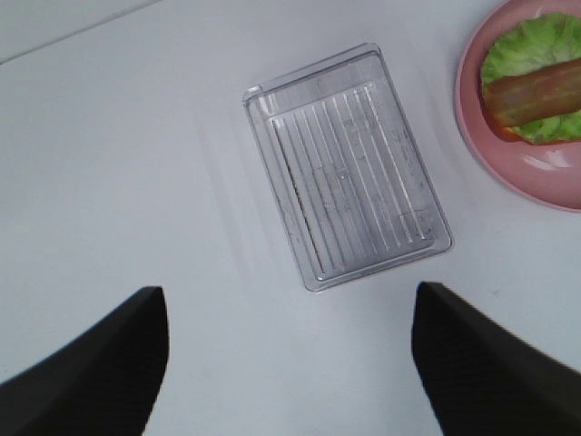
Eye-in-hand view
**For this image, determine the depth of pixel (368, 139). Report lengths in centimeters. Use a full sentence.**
Pixel (368, 139) is at a depth of 44.0 centimetres.

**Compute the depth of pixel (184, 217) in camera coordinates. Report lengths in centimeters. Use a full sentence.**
Pixel (184, 217) appears at a camera distance of 46.0 centimetres.

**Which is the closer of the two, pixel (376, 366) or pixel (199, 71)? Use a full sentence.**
Of pixel (376, 366) and pixel (199, 71), the camera is closer to pixel (376, 366).

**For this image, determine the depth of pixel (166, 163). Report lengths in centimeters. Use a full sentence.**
Judging by eye, pixel (166, 163) is 47.0 centimetres from the camera.

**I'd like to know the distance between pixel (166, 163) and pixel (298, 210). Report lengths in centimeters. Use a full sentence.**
Pixel (298, 210) lies at a distance from pixel (166, 163) of about 14.9 centimetres.

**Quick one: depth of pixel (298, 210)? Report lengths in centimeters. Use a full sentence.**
The camera is separated from pixel (298, 210) by 44.2 centimetres.

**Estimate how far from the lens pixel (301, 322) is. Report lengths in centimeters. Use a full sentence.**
Pixel (301, 322) appears at a camera distance of 42.8 centimetres.

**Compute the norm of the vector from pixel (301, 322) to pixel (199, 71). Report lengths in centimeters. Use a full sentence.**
Measured point to point, pixel (301, 322) and pixel (199, 71) are 27.9 centimetres apart.

